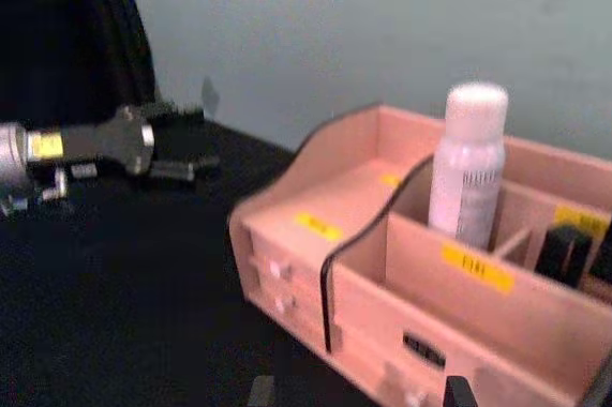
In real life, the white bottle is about 3.8in long.
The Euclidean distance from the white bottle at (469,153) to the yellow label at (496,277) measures 3.0in.
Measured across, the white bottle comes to 1.7in.
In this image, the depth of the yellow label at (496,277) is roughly 10.1in.
